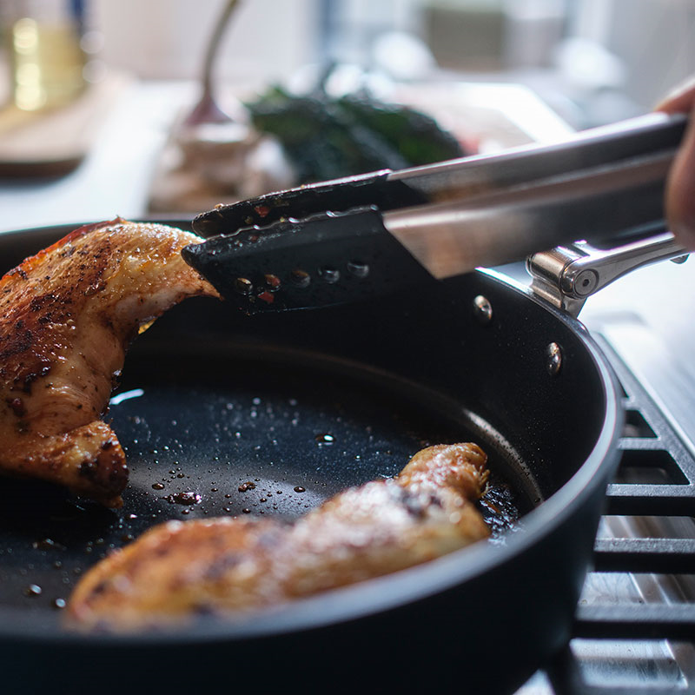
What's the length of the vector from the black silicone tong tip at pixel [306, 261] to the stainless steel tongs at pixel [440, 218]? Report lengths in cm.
Somewhere around 5.6 cm.

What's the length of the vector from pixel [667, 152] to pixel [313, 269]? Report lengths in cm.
Somewhere around 13.3 cm.

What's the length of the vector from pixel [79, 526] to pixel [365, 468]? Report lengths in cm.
Somewhere around 11.8 cm.

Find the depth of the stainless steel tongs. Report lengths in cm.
I'd say 41.2 cm.

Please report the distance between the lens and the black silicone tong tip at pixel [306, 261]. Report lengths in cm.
Looks like 43.8 cm.

